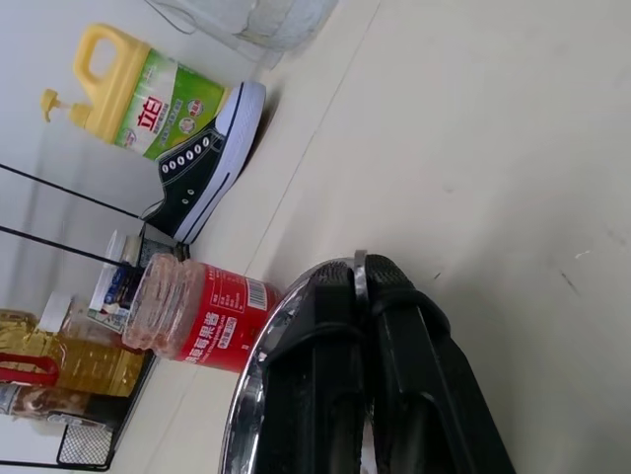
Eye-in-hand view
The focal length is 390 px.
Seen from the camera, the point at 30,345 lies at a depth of 51.2 cm.
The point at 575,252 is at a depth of 10.1 cm.
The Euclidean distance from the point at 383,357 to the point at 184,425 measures 32.9 cm.
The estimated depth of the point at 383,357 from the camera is 6.2 cm.
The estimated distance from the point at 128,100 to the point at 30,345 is 35.0 cm.
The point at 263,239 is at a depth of 32.0 cm.
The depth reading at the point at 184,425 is 33.4 cm.
